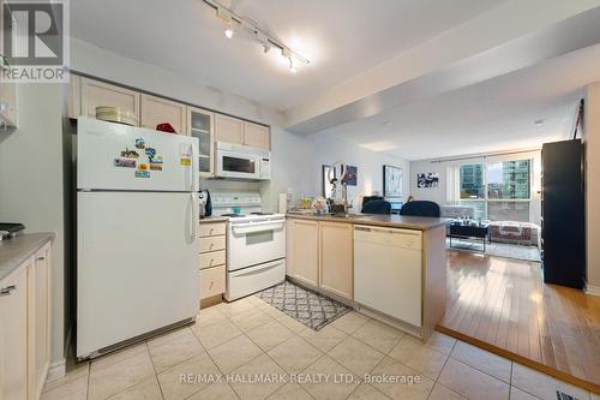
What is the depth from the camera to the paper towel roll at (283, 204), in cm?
333.6
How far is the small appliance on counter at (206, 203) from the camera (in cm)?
262.5
